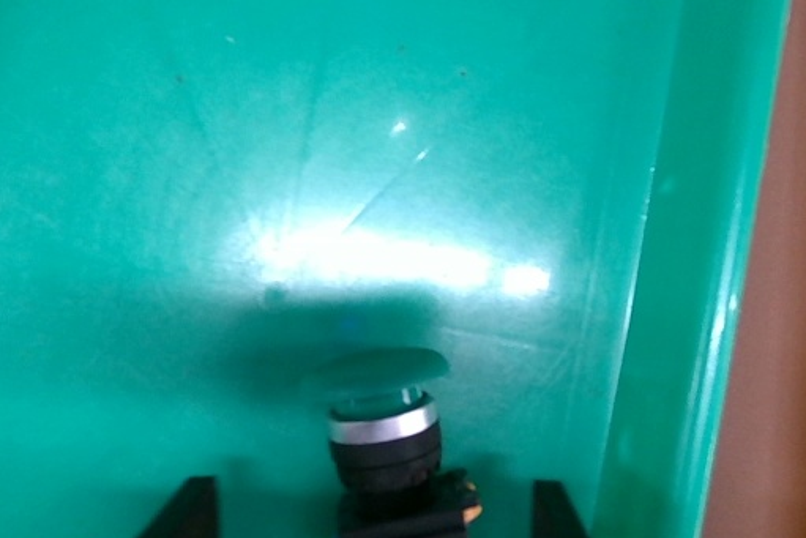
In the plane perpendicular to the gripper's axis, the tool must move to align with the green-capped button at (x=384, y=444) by 0.002 m to the right and 0.021 m up.
